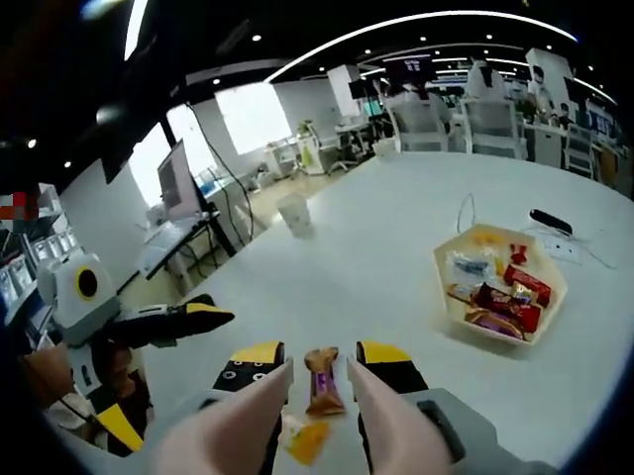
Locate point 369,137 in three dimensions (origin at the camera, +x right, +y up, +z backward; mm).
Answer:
(956, 2078, -3570)

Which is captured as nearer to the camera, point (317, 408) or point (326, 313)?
point (317, 408)

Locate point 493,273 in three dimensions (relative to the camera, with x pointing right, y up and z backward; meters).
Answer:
(0.232, -0.038, -0.207)

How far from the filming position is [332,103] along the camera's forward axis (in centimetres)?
534.7

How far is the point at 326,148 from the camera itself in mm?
3319

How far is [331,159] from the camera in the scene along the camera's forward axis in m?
3.596

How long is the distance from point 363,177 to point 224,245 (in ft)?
1.883

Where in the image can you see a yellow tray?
(547,297)

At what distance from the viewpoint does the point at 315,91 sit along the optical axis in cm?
491.8

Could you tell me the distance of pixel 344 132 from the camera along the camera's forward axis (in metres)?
3.147

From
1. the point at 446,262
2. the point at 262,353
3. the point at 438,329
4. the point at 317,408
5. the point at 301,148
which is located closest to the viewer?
the point at 262,353

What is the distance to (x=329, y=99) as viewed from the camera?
5251 millimetres

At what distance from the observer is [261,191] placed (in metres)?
4.170

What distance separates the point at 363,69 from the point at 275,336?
23.595 feet

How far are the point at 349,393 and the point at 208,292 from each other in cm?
36.9

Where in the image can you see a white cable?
[594, 255]

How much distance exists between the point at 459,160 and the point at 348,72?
5.716m

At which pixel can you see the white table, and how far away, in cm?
(396, 247), 34.7 cm

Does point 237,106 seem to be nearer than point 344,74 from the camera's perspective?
Yes

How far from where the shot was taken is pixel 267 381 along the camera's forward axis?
0.062 meters
